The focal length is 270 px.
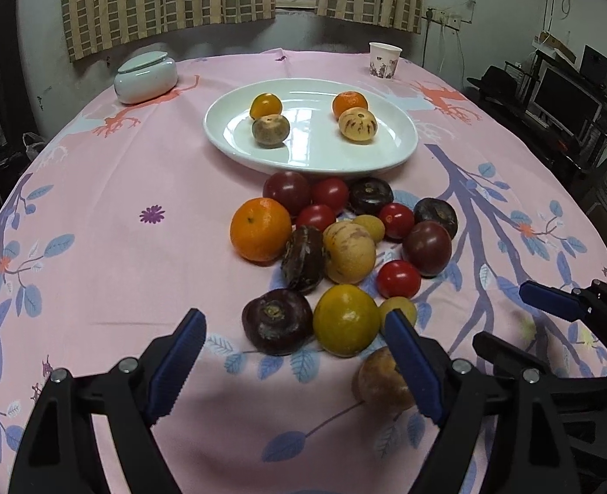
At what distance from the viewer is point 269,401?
0.134 m

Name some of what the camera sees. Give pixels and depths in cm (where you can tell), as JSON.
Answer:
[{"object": "pale lidded bowl", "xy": [146, 77], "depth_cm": 36.2}, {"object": "paper cup", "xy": [385, 60], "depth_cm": 44.6}, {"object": "monitor", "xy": [565, 97]}, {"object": "white plate", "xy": [312, 156], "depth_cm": 27.4}]

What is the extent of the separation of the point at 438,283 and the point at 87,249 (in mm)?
303

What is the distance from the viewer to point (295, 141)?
11.51 inches

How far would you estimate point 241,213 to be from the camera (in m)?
0.181

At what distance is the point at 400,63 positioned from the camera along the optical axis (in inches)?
23.54

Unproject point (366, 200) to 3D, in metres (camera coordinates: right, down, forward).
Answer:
(0.053, -0.039, 0.219)

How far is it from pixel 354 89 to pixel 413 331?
1.251ft

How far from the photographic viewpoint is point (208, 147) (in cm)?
28.6

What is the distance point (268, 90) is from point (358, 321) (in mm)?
354

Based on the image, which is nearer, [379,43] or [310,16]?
[379,43]

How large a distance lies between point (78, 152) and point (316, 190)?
36.2 cm

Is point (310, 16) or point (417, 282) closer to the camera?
point (417, 282)

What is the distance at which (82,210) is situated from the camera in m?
0.212

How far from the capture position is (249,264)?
193 millimetres

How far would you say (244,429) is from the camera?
122 mm

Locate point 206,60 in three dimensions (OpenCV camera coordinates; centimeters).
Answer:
(-25.2, -48.8, 54.6)

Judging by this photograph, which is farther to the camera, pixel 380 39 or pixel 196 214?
pixel 380 39
